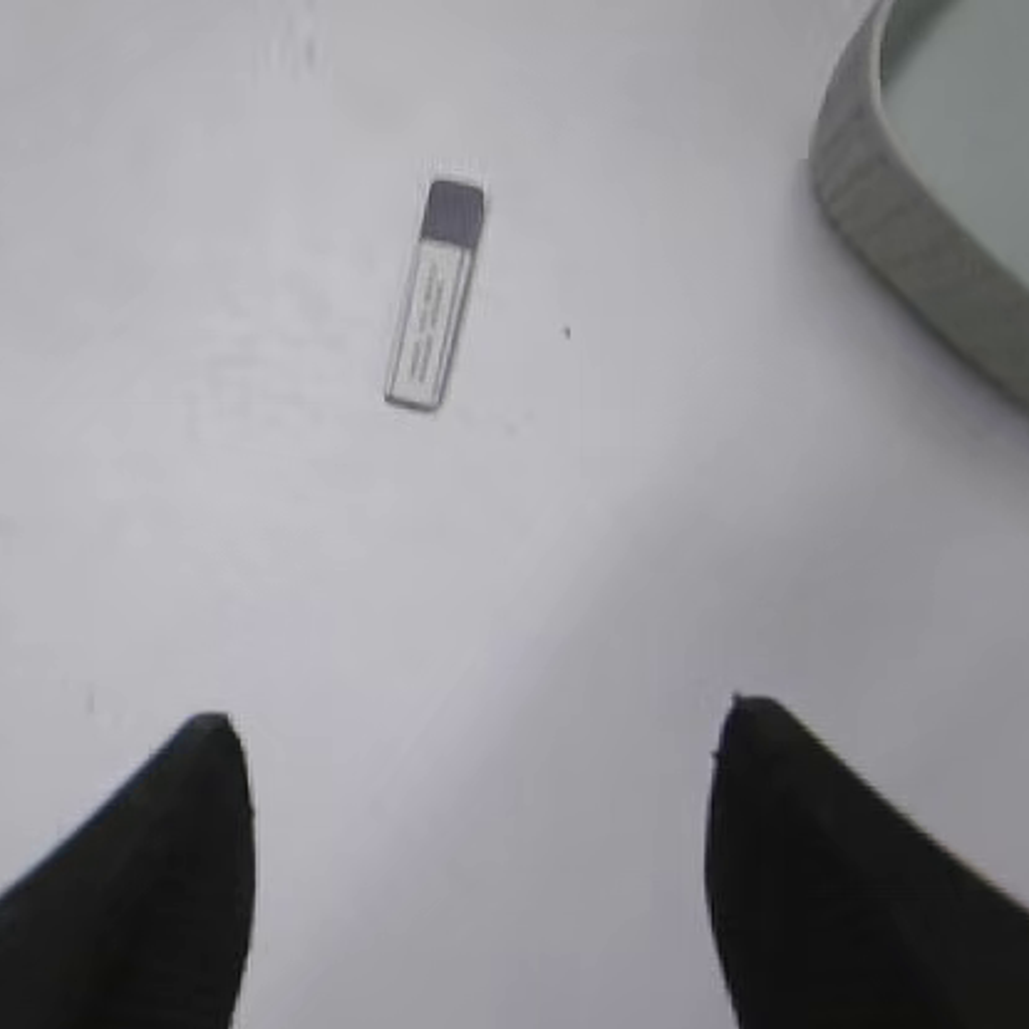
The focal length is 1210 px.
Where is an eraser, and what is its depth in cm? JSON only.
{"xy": [437, 291], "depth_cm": 33.2}
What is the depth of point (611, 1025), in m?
0.36
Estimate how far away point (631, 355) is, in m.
0.34
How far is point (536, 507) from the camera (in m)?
0.35
